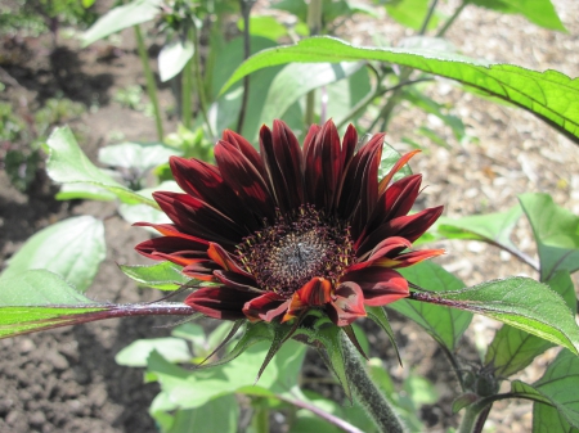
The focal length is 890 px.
<question>What distance separates the green leaf at 228,374 from the camera in cm? Reply in plain English.</question>
<answer>47.0cm, roughly.</answer>
<question>Please tell me how long the brown disc florets at 297,251 is. (in cm) Reply in plain English.</question>
<answer>That's around 4.7cm.</answer>
<question>How far does the camera sit from the brown disc florets at 297,251 in cm? Reply in plain English.</question>
<answer>Somewhere near 38.0cm.</answer>
